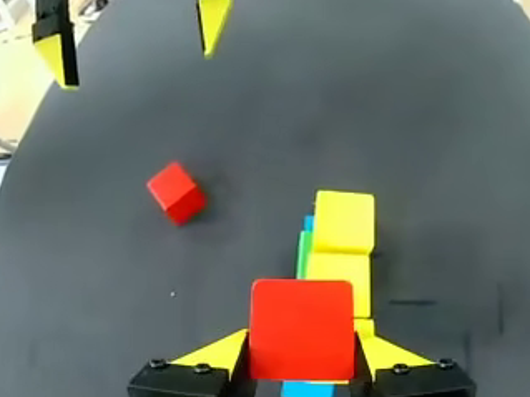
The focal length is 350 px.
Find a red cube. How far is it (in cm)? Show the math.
Pixel: (301, 334)
Opposite edges: (250, 329), (353, 329)
Apparent size = 353 - 250 = 103 px
True size ≈ 2.9 cm
Distance = focal length · true size / apparent size = 350 · 2.9 / 103 = 9.9 cm
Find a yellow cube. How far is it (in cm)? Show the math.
Pixel: (343, 215)
Opposite edges: (315, 220), (375, 225)
Apparent size = √((375 - 315)² + (225 - 220)²) = 60 px
True size ≈ 3.0 cm
Distance = focal length · true size / apparent size = 350 · 3.0 / 60 = 17.5 cm
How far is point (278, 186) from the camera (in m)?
0.28
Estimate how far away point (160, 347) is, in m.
0.22
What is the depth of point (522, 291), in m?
0.25
